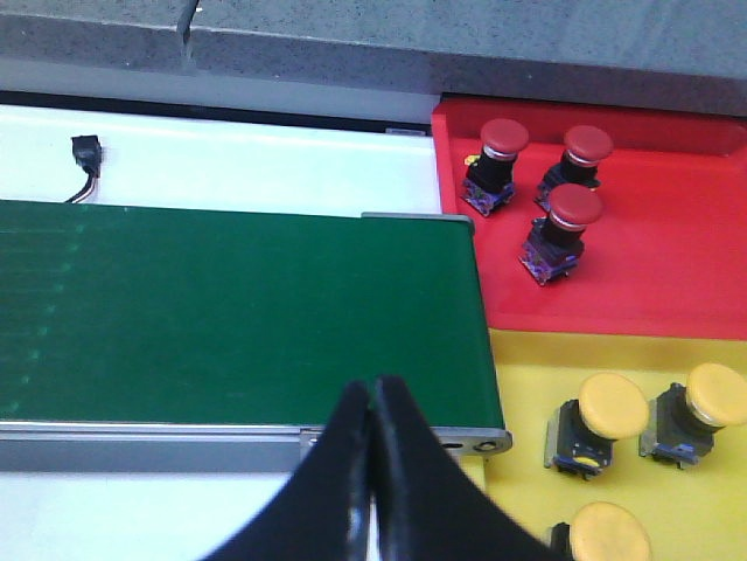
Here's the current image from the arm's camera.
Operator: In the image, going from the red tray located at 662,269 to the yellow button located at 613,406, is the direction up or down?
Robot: down
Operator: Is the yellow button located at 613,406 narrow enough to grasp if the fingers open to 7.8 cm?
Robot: yes
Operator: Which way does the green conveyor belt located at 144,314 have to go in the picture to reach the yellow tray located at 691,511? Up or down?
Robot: down
